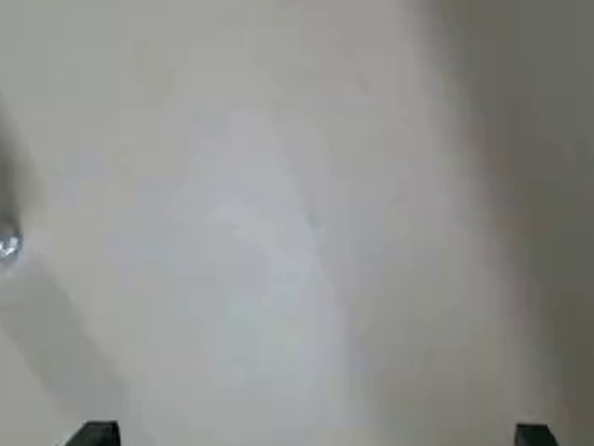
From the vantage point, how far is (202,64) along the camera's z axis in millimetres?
480

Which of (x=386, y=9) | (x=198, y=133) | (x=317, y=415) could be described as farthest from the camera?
(x=317, y=415)

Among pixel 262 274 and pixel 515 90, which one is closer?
pixel 515 90

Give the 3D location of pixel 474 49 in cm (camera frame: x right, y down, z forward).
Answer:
(12.4, -12.2, 45.6)

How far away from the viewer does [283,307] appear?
0.524 meters

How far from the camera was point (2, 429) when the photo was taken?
1.905 feet

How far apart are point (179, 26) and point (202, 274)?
184 millimetres

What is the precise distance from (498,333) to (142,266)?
281 mm

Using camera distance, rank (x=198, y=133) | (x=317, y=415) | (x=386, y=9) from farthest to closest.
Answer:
(x=317, y=415), (x=198, y=133), (x=386, y=9)

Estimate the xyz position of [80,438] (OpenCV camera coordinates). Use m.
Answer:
(-0.042, 0.042, 0.134)

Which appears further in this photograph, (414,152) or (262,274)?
(262,274)

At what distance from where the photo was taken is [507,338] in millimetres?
511

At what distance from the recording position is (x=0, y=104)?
50.5 centimetres

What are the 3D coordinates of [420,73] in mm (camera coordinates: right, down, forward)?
(88, -106, 465)

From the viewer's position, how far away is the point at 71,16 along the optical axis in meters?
0.482

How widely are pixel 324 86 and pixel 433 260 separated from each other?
15.3 cm

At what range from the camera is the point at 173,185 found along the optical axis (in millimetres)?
507

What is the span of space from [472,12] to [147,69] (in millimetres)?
233

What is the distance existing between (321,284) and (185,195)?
0.123 metres

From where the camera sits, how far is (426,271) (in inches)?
19.82

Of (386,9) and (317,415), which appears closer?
(386,9)

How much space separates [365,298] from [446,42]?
200 millimetres

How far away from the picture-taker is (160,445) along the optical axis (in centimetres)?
56.9
